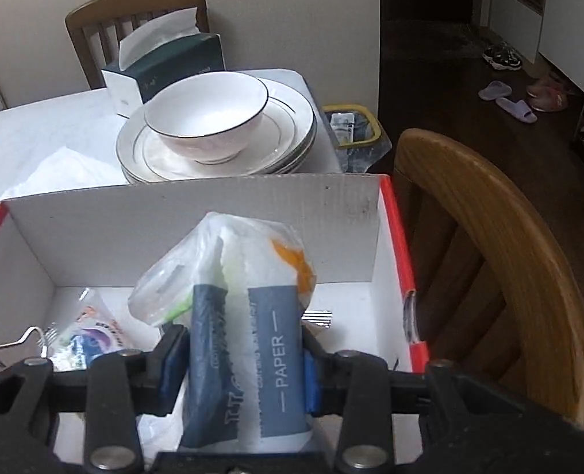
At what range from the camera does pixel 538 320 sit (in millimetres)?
303

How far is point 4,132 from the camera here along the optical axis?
1.834 feet

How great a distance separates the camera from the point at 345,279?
33.0cm

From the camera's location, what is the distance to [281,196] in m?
0.271

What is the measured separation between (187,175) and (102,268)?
12.4 cm

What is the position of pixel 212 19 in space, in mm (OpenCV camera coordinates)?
(-219, -643, 1133)

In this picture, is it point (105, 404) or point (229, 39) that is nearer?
point (105, 404)

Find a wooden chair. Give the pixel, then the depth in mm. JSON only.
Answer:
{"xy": [508, 256], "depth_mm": 355}

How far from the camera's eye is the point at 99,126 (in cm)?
53.2

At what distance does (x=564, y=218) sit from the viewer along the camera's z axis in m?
1.393

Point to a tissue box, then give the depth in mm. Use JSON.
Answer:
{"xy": [164, 72], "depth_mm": 491}

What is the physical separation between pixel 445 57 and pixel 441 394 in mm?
2601

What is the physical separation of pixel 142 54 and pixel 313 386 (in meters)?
0.509

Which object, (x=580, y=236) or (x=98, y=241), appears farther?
(x=580, y=236)

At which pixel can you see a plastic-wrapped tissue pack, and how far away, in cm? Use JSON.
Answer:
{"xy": [244, 331], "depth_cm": 11.9}

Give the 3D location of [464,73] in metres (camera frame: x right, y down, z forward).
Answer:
(0.985, -0.905, 2.143)

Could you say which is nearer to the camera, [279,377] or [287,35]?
[279,377]

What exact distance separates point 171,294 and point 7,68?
1.469m

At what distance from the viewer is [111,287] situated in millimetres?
340

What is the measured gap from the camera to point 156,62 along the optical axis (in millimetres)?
482
